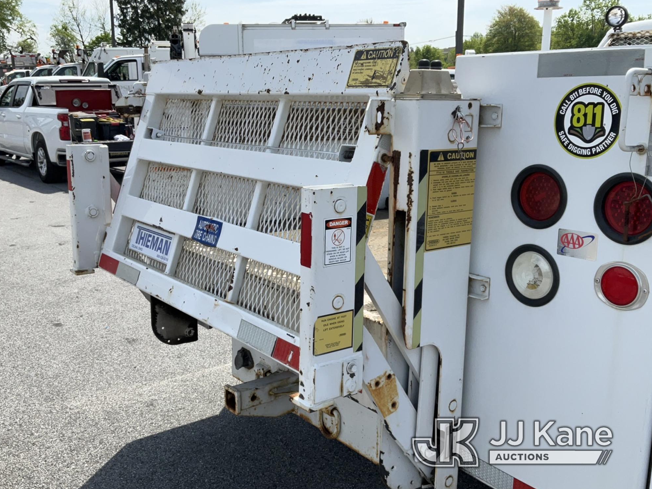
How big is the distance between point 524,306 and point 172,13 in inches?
1862

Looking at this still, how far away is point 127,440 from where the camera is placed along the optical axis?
374cm

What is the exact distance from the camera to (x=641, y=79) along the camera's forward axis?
6.00 feet

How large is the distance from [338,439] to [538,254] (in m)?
1.22

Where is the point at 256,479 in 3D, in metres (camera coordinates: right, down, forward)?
(-0.36, 1.23, 3.39)

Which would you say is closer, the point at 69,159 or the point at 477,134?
the point at 477,134

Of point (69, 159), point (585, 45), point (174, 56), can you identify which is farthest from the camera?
point (585, 45)

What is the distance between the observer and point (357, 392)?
220 centimetres

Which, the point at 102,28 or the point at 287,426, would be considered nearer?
the point at 287,426

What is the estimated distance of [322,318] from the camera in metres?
2.07

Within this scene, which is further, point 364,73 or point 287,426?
point 287,426

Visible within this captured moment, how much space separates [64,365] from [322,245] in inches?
133

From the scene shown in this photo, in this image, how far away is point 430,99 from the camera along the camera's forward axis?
217 cm

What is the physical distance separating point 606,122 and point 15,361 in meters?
4.38

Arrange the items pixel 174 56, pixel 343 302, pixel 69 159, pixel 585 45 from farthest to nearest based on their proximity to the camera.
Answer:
pixel 585 45
pixel 174 56
pixel 69 159
pixel 343 302

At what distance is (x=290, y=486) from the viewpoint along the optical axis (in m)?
3.32

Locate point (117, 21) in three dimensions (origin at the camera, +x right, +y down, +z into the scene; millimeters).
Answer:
(-14645, -15689, 45665)

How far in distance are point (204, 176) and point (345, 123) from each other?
0.99 meters

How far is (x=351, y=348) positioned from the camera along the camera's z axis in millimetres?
2164

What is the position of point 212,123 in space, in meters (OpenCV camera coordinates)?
(-0.57, -0.61, 3.29)

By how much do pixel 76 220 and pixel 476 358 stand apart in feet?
7.87

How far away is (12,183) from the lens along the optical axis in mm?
13897

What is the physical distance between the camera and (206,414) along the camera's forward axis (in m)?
4.06
